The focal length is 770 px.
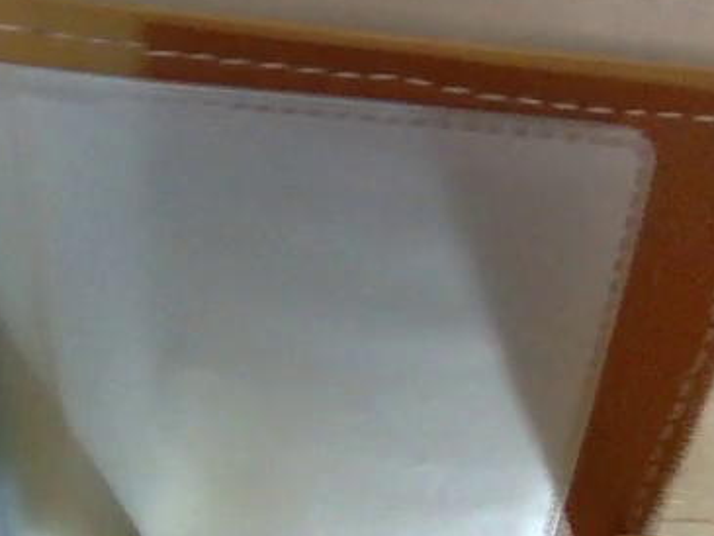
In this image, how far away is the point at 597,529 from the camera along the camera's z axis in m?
0.093

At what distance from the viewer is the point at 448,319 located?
8.0cm

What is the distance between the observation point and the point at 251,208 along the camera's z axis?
7.5 cm

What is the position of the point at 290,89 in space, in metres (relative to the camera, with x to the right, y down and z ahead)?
(-0.006, -0.016, 0.070)

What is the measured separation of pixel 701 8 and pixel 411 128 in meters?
0.027

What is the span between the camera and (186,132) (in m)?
0.072

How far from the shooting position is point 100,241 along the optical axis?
0.252ft

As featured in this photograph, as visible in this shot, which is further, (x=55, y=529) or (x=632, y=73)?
(x=55, y=529)

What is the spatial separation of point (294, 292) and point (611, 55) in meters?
0.038

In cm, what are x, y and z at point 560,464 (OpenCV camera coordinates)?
(2.4, 2.3, 8.8)

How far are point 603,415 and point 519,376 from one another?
0.037 ft

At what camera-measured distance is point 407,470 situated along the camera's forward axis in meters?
0.088

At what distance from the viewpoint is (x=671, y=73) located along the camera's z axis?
0.069 meters

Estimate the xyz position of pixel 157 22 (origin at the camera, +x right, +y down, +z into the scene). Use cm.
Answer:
(-1.7, -2.1, 6.8)

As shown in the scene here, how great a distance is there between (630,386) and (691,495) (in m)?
0.020

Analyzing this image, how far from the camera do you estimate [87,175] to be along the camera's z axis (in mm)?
74

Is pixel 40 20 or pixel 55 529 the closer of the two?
pixel 40 20

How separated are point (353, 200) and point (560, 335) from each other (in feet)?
0.086

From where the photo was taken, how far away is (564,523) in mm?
92
